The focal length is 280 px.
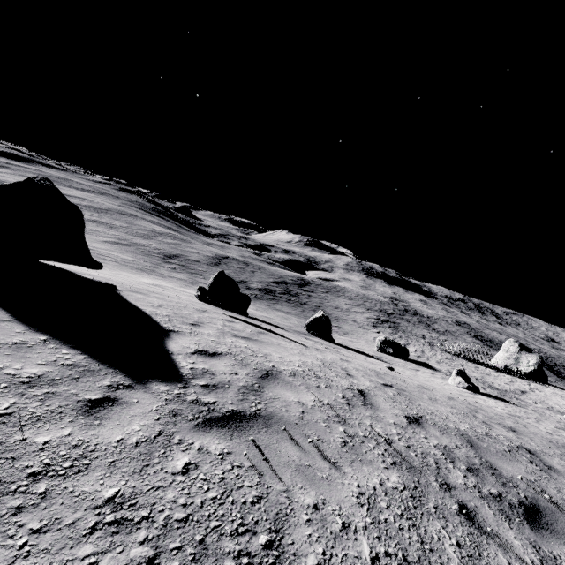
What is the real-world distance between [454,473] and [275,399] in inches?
106

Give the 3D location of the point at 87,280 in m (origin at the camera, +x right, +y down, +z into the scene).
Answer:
(-5.56, -0.06, 8.07)

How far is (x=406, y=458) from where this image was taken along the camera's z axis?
3881mm

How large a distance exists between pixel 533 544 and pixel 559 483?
3.13 meters

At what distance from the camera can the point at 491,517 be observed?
327 cm

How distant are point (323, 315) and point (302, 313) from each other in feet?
58.1

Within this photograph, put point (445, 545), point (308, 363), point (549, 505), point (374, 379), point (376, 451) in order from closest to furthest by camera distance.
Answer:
point (445, 545) < point (376, 451) < point (549, 505) < point (308, 363) < point (374, 379)

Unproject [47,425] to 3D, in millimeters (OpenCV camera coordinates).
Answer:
(-1892, 1153, 2271)

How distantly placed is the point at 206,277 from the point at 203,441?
37.8 metres

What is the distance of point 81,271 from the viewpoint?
1076cm

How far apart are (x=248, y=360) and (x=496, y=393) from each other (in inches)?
973

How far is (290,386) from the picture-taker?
486 centimetres

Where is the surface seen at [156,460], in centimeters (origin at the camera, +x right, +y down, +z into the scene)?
(-103, 145, 231)

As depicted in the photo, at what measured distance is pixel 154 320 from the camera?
6.02 m

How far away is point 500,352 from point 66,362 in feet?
177

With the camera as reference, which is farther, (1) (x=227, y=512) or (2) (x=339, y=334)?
(2) (x=339, y=334)

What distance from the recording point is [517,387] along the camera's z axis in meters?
27.8

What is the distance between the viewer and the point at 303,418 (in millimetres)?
3871

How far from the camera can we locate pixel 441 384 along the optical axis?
56.1ft

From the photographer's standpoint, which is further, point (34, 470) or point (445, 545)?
point (445, 545)

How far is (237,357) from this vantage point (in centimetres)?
534

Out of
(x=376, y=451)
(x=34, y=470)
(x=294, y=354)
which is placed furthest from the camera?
(x=294, y=354)

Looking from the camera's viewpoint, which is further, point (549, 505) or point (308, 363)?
point (308, 363)
